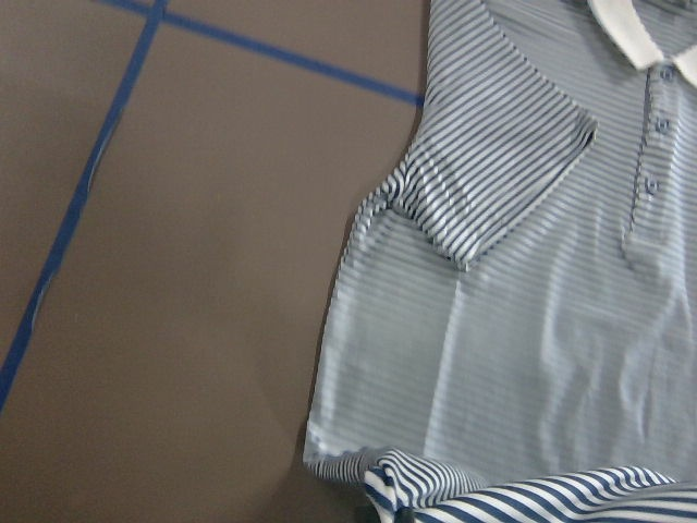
Camera distance of pixel (x=575, y=106)? 39.9 centimetres
what depth is pixel (x=141, y=466) at 32.0 centimetres
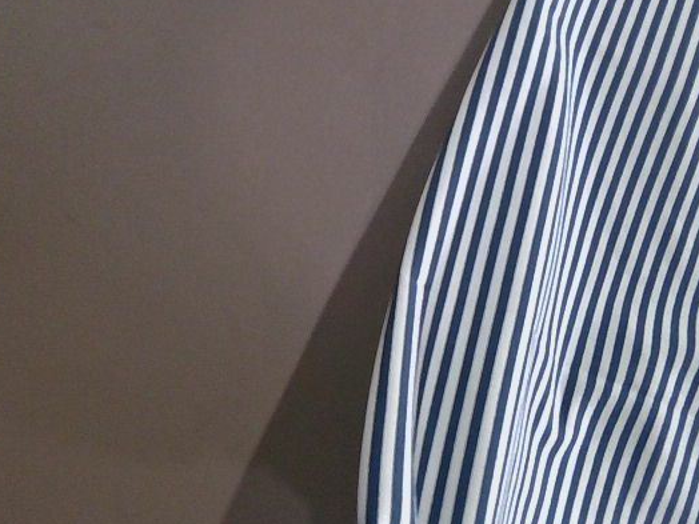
Camera distance of pixel (x=160, y=292)? 20.4 centimetres
what depth is pixel (x=540, y=170) at 21.3 centimetres
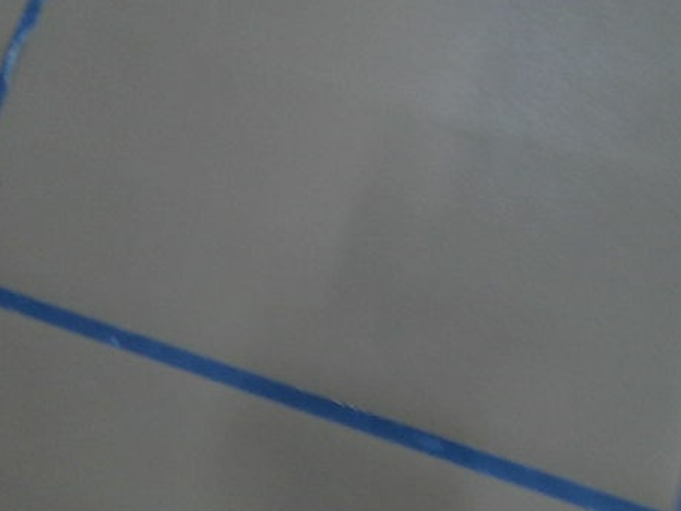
Camera distance of pixel (x=100, y=179)? 37.9 centimetres
what depth is pixel (x=577, y=0) at 36.1 centimetres
